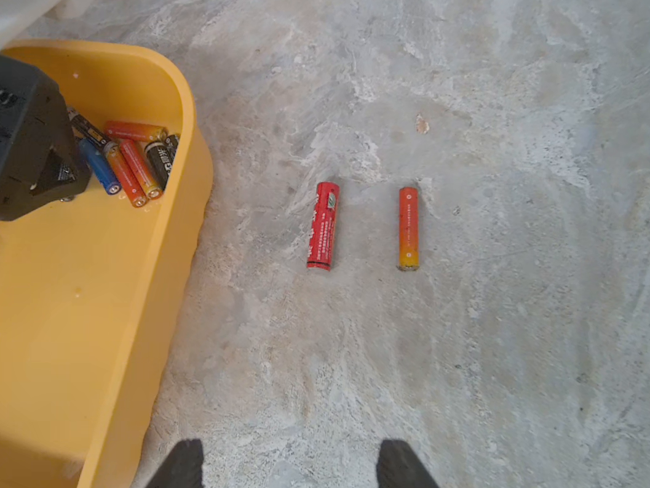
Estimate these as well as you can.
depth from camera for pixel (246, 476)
22.0 cm.
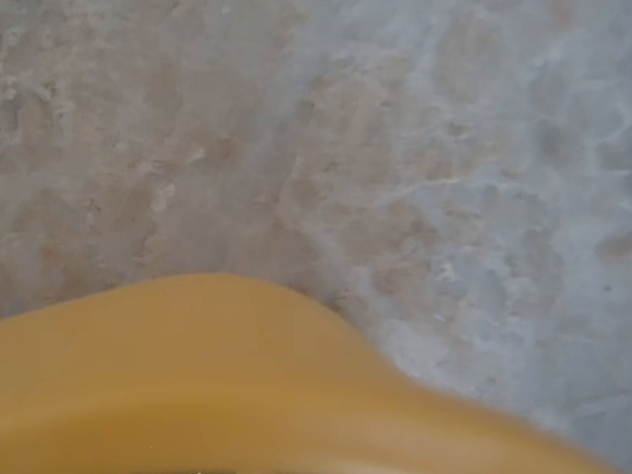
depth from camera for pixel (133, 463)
7.5 cm.
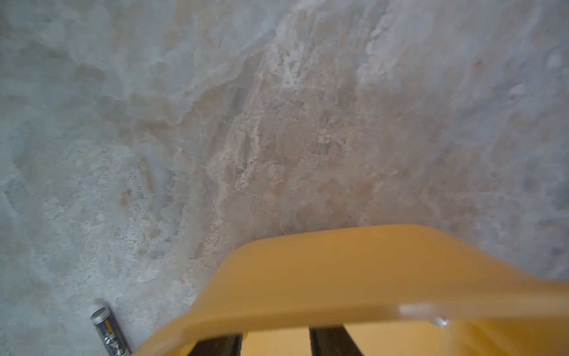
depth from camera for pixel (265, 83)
9.2 cm.
